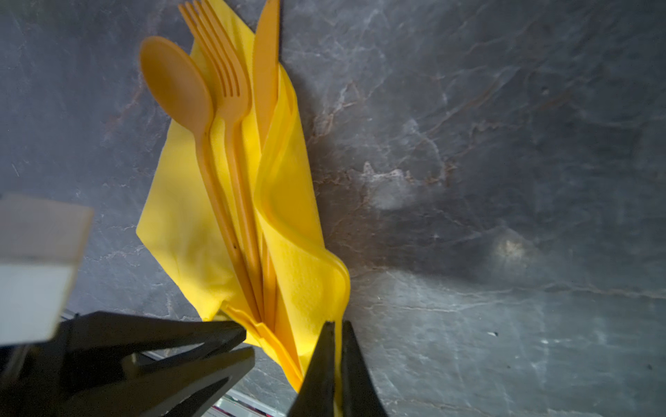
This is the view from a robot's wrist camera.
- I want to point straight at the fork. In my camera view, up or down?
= up
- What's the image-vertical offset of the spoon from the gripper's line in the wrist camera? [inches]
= 3.2 up
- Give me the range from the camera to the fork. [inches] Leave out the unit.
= 4.7
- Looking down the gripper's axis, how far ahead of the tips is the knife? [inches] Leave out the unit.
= 2.5
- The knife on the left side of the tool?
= yep
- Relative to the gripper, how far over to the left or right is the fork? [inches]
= 2.2 left
